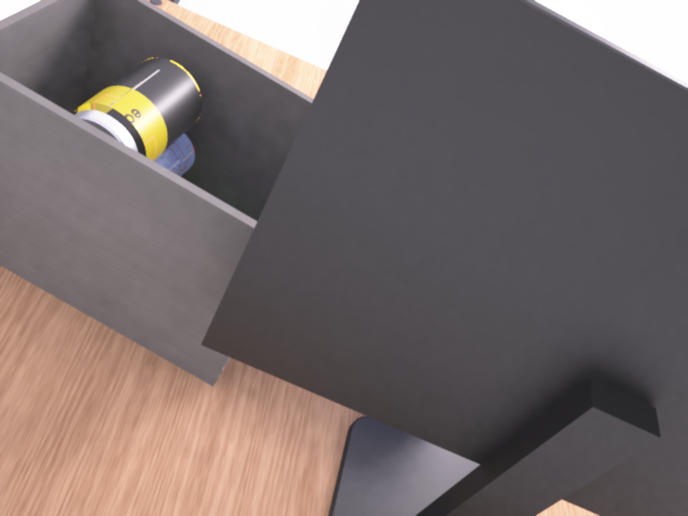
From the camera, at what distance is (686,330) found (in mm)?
429

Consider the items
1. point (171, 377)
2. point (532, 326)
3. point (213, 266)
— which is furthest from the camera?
point (171, 377)

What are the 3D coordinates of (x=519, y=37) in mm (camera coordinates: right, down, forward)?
(85, -106, 326)

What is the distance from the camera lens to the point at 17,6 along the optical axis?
84.1 centimetres

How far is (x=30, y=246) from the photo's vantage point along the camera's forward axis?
62.9cm

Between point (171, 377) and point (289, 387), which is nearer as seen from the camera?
point (171, 377)

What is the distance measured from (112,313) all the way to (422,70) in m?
0.431

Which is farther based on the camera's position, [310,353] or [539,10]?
[310,353]

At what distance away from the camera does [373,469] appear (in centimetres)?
67.4

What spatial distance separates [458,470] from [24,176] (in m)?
0.510

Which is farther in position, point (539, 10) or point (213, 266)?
point (213, 266)

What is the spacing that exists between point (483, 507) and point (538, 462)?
8.8cm

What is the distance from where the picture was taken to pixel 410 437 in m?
0.716

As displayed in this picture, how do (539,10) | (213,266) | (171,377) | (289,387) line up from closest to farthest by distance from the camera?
(539,10) < (213,266) < (171,377) < (289,387)

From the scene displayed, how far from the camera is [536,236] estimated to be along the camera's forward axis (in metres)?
0.404

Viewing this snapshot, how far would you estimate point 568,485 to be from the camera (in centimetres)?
52.5

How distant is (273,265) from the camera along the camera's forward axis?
1.525 ft

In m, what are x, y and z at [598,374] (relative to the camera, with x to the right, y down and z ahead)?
(0.178, 0.082, 0.473)

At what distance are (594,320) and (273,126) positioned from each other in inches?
15.30

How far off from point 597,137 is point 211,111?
17.93 inches

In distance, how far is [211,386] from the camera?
67.2 cm

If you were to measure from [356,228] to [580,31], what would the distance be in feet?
0.572

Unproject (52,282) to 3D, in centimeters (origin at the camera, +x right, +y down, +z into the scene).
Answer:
(-28.1, 2.4, 65.3)
